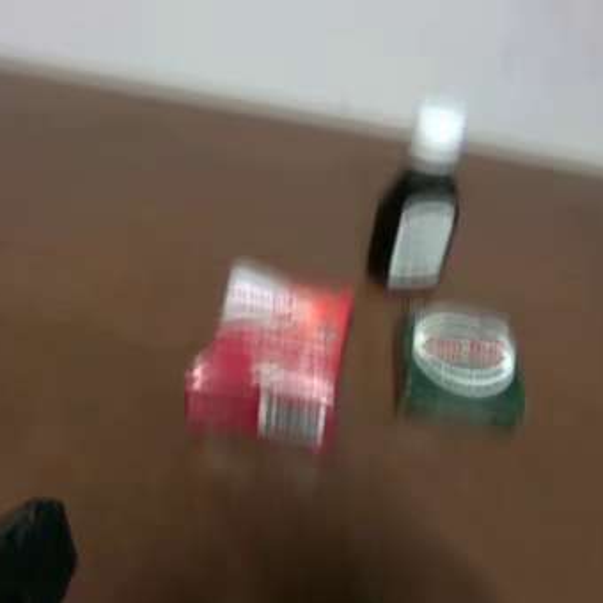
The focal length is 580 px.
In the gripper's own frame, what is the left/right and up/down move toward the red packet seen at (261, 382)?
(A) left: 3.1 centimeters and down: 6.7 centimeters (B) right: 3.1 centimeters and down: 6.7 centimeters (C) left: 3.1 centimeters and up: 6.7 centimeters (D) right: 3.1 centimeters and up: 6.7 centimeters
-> A
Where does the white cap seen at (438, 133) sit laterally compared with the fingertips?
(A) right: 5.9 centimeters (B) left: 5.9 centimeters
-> A
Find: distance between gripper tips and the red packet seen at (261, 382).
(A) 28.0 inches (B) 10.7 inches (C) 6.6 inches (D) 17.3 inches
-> C
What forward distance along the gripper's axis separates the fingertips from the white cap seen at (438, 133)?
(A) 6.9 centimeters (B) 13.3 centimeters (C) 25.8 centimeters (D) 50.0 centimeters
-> C
